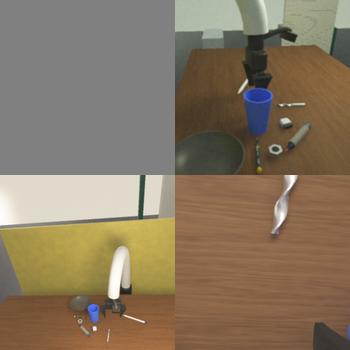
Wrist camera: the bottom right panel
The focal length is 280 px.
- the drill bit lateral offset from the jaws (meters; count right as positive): 0.027
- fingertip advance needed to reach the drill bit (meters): 0.035
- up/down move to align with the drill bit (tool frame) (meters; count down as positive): -0.075
